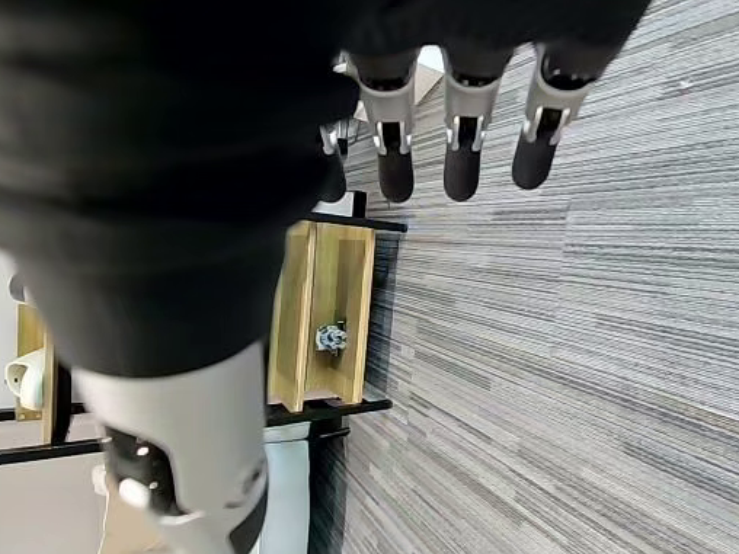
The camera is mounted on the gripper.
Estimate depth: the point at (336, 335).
It's about 131 cm away.

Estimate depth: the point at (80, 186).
It's about 4 cm away.

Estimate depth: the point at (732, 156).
It's about 56 cm away.

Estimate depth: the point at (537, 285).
It's about 83 cm away.

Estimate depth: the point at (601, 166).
It's about 73 cm away.

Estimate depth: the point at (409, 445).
It's about 116 cm away.

